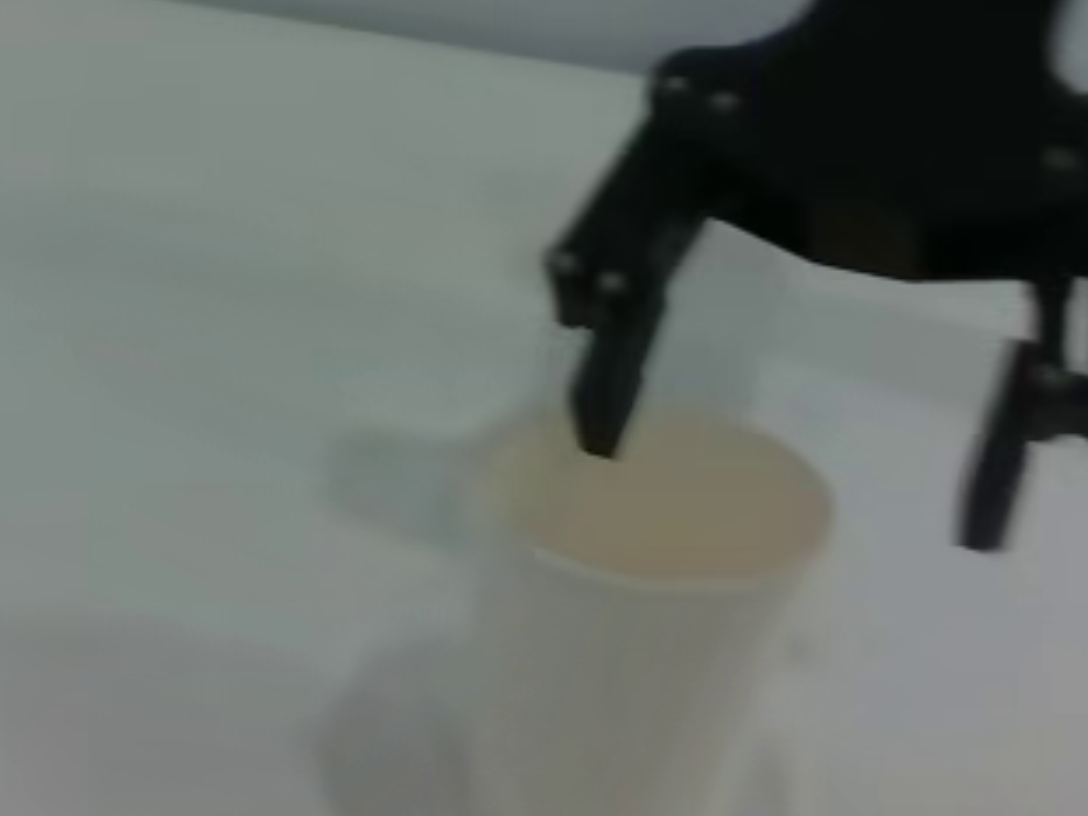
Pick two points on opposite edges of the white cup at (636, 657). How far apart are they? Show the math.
Real size ≈ 5.7 cm
Opposite edges: (469, 652), (773, 662)
Size in pixels = √((773 − 469)² + (662 − 652)²) = 304 px
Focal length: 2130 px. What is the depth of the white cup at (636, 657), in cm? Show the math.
Depth = focal length × real size ÷ size in pixels = 2130 × 5.7 ÷ 304 = 39.9 cm
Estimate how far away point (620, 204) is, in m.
0.393
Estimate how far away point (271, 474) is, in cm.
56.1
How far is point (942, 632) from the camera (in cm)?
52.1
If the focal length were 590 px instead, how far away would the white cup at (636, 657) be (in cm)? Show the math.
Depth = focal length × real size ÷ size in pixels = 590 × 5.7 ÷ 304 = 11.1 cm
